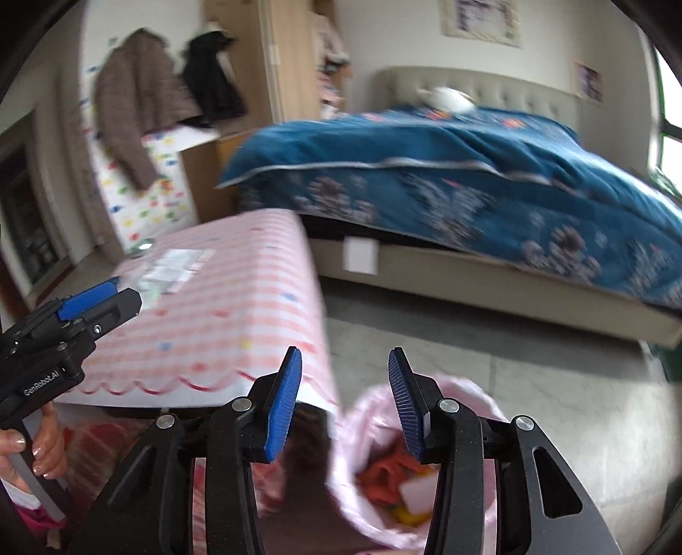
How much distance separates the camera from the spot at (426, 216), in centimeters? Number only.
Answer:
56.2
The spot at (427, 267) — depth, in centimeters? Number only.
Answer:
67.7
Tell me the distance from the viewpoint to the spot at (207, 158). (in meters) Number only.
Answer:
1.314
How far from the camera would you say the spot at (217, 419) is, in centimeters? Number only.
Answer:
6.7
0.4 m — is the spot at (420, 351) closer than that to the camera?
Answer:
no
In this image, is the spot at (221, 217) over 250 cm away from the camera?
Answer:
no
